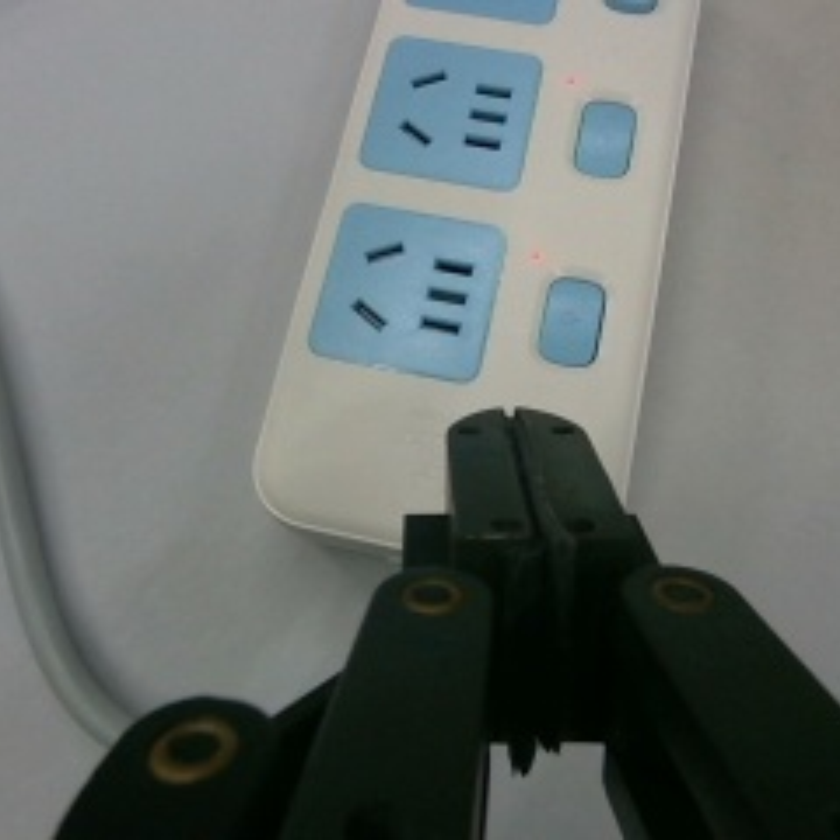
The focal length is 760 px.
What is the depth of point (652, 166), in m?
0.158
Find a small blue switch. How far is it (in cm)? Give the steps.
Pixel: (575, 295)
Endpoints: (564, 366), (580, 280)
Size in the image = √((580 − 564)² + (366 − 280)²) = 87 px
Real size ≈ 1.8 cm
Distance from the camera = focal length × real size / size in the image = 760 × 1.8 / 87 = 15.7 cm
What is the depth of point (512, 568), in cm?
8.0
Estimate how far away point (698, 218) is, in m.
0.186
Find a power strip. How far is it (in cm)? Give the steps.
Pixel: (481, 288)
Endpoints: (315, 241), (657, 294)
Size in the image = √((657 − 315)² + (294 − 241)²) = 346 px
Real size ≈ 7.0 cm
Distance from the camera = focal length × real size / size in the image = 760 × 7.0 / 346 = 15.4 cm
